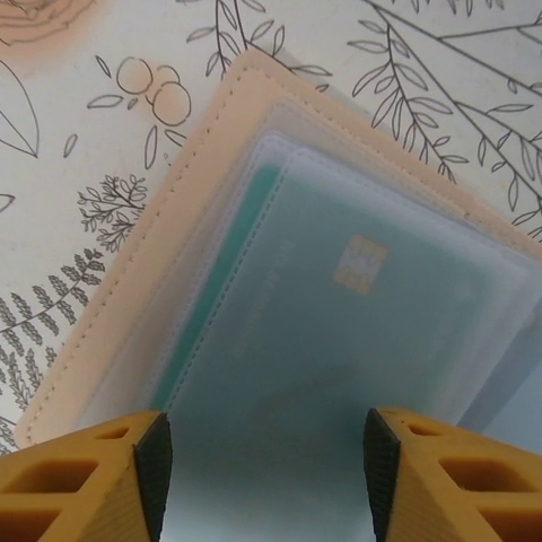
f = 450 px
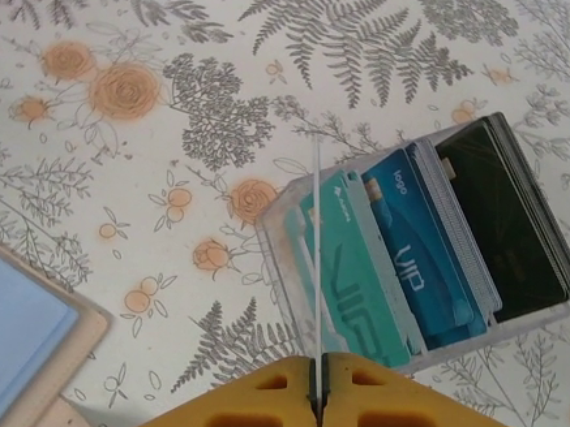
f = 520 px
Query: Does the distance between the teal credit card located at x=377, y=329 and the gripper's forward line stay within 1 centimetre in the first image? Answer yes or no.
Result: No.
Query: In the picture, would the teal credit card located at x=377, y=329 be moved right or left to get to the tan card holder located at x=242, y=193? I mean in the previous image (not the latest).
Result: Left.
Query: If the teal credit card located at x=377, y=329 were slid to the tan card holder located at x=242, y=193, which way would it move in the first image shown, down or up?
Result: Up.
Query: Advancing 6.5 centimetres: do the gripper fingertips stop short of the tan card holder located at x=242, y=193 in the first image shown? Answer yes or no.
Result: No.
